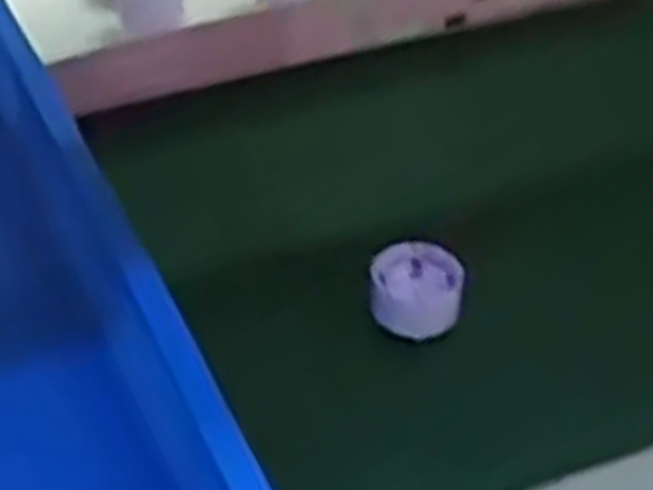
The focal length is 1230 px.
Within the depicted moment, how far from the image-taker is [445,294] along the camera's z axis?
649 millimetres

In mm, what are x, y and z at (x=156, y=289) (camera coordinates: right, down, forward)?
(-78, 21, 578)

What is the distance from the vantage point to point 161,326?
0.57m

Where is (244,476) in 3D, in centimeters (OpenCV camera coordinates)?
(-3.3, 9.4, 49.9)

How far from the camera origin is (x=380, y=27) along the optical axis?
841mm

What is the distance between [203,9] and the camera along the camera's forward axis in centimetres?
99.9

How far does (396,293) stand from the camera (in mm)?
648

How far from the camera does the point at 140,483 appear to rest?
0.57 metres

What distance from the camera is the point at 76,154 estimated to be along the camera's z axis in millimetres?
663

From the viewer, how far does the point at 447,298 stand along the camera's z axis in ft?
2.12

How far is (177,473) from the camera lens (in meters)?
0.57
